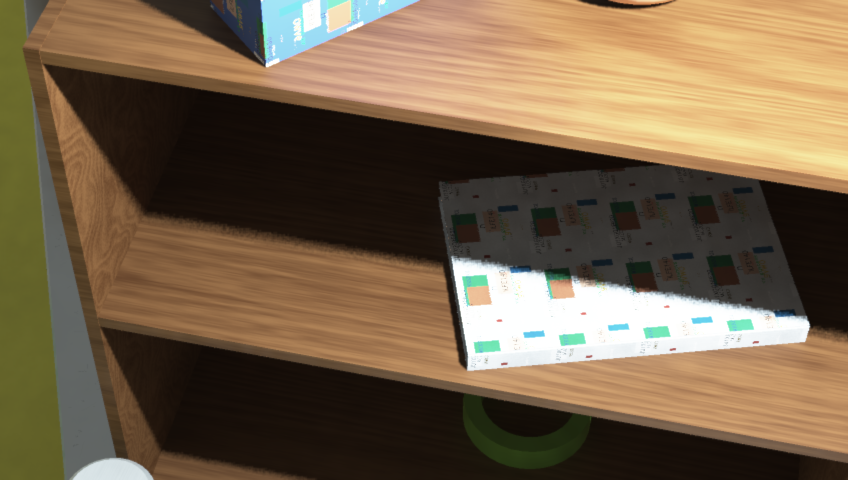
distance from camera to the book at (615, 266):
1071 mm
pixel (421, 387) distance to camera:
1312 mm
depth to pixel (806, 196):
1139 mm
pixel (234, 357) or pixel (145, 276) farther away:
pixel (234, 357)
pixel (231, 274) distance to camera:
1083 mm
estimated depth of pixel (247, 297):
1069 mm
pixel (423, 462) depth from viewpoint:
1264 mm
